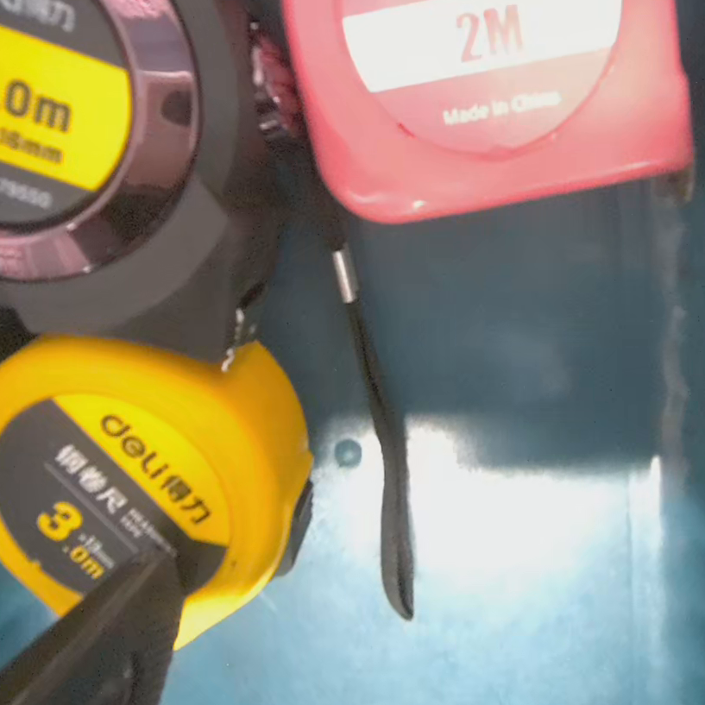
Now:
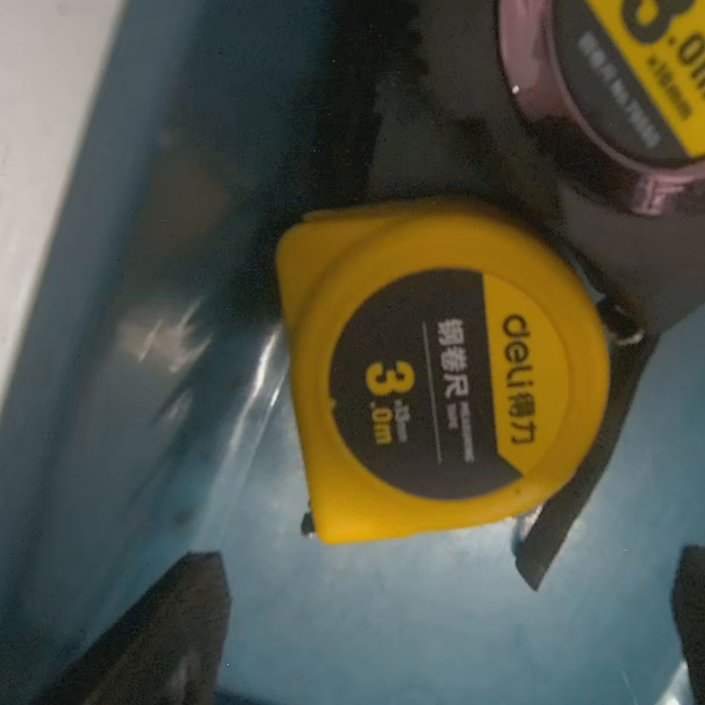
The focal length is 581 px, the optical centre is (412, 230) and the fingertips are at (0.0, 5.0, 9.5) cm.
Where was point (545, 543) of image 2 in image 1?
[392, 571]
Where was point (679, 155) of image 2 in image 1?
[82, 195]
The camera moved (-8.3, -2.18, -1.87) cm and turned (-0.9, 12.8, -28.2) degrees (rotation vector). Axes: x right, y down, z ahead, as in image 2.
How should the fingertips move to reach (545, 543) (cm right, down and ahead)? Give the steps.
Same point in image 1: (392, 571)
Lens distortion: small
Without the rotation = (392, 571) rotated by (0.9, -12.8, 28.2) degrees = (96, 496)
Parallax in x = 96 - 545 = -449 px
Pixels from centre = 96 - 412 = -316 px
Depth = (focal length * move right - pixels from centre * move ahead) / parallax = (581 * (-8.3) - (-316) * (-1.87)) / (-449) = (-4822.3 - 590.92) / (-449) = -5413.22 / (-449) = 12.1 cm
Right of the camera ≈ 2.7 cm
Down from the camera ≈ 6.0 cm
Offset = (right, down, depth) - fingertips = (2.7, 6.0, 12.1) - (0.0, 5.0, 9.5) = (2.7, 1.0, 2.6) cm
Between the fingers? no
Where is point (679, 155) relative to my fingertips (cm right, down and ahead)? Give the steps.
Same point in image 1: (82, 195)
Lens distortion: small
Without the rotation = (82, 195) rotated by (0.9, -12.8, 28.2) degrees = (-42, -33)
Parallax in x = -42 - 679 = -721 px
Pixels from centre = -42 - 412 = -454 px
Depth = (focal length * move right - pixels from centre * move ahead) / parallax = (581 * (-8.3) - (-454) * (-1.87)) / (-721) = (-4822.3 - 848.98) / (-721) = -5671.28 / (-721) = 7.9 cm
Right of the camera = (x - centre x) * depth / focal length = (679 - 412) * 7.9 / 581 = 3.6 cm
Down from the camera = (y - centre y) * depth / focal length = (155 - 230) * 7.9 / 581 = -1.0 cm
Offset = (right, down, depth) - fingertips = (3.6, -1.0, 7.9) - (0.0, 5.0, 9.5) = (3.6, -6.0, -1.6) cm
Between the fingers? no
